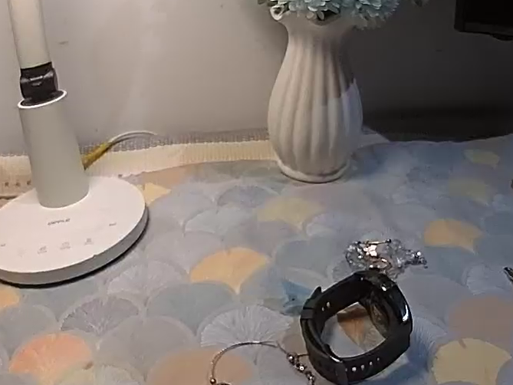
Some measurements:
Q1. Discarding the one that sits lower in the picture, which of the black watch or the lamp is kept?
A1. the lamp

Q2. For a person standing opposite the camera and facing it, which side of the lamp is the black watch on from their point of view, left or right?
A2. left

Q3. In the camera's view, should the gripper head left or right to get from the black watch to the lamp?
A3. left

